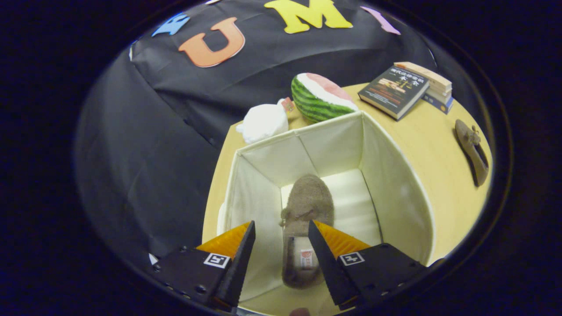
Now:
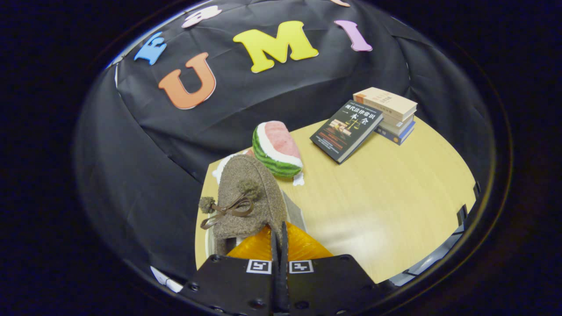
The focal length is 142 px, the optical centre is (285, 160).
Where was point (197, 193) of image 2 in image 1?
[213, 160]
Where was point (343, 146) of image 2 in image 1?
[400, 101]
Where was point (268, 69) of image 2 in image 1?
[303, 31]
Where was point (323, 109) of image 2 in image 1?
[362, 73]
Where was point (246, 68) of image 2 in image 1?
[279, 29]
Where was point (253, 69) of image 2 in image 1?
[287, 30]
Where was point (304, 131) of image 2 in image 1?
[346, 91]
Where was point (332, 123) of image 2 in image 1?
[381, 81]
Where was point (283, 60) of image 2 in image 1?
[319, 26]
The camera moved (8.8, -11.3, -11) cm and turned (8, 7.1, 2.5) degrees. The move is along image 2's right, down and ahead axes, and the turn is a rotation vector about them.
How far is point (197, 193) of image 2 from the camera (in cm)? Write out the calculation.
In image 1: (213, 160)
Lens distortion: too large to triangulate
Depth ≈ 84.7 cm
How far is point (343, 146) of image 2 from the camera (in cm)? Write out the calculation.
In image 1: (400, 101)
Lens distortion: too large to triangulate
Depth ≈ 44.8 cm
